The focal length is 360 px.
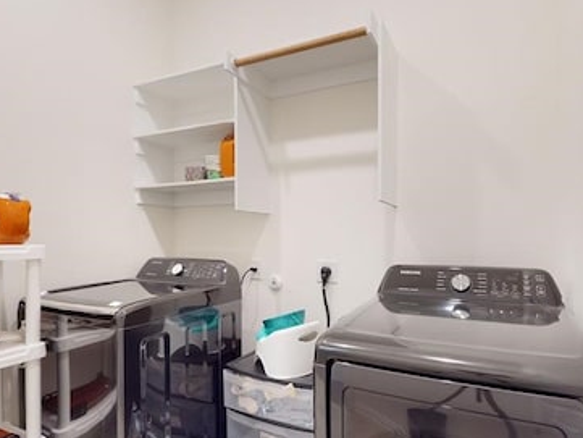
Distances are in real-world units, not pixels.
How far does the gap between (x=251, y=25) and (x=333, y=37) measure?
0.79m

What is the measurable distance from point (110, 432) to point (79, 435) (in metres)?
0.14

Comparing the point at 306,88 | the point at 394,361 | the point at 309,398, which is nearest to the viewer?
the point at 394,361

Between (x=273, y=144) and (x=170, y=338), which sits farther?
(x=273, y=144)

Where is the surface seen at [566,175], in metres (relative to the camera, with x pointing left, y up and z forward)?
(-0.97, 0.15, 1.16)

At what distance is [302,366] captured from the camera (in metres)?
1.31

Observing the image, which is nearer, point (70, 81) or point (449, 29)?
point (449, 29)

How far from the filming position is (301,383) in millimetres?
1247

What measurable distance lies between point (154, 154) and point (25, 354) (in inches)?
48.2

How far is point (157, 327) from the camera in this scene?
4.61 ft

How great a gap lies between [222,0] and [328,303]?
5.68ft

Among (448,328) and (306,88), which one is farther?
(306,88)

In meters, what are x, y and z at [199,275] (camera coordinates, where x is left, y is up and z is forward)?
(0.42, -0.28, 1.83)

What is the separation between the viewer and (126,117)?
2.09 metres

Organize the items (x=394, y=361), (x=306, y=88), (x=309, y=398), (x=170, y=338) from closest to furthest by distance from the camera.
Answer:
(x=394, y=361) < (x=309, y=398) < (x=170, y=338) < (x=306, y=88)

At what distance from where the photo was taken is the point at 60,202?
5.92 feet

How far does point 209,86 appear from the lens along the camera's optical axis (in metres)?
2.07

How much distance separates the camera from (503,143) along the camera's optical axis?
1.35 m

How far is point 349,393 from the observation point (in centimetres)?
74

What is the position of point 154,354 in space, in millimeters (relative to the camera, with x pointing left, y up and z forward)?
(486, -507, 1396)

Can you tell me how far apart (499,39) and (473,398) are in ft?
4.53

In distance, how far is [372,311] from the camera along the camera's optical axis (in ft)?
3.38

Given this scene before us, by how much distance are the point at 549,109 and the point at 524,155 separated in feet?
0.61
